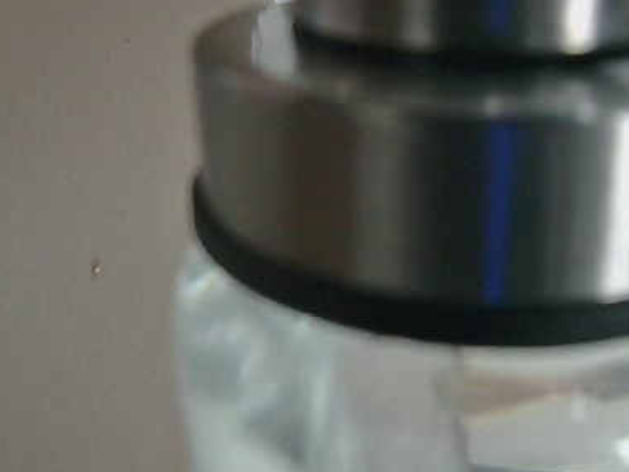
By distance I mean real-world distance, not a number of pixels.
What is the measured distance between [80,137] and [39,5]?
0.063 m

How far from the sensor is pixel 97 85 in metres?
0.394

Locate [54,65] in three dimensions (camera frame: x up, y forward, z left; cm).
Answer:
(7.9, 36.3, 12.0)

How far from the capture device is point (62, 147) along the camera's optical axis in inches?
14.48

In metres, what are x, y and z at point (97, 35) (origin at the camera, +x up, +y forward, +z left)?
(0.101, 0.395, 0.109)

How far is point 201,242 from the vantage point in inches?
15.11

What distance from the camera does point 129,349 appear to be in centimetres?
41.8

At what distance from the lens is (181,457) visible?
468mm

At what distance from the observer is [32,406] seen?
34.5 cm

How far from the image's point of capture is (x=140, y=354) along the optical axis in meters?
0.428

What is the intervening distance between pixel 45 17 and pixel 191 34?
0.141 metres

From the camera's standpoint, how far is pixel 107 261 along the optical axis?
1.311 feet

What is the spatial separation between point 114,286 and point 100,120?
85 millimetres

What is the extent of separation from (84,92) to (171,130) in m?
0.083

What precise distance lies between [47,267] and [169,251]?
110 mm

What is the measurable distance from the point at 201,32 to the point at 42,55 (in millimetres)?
122

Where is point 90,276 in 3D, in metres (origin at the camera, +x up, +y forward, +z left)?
(-0.020, 0.387, 0.110)

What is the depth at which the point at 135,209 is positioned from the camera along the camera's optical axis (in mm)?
426
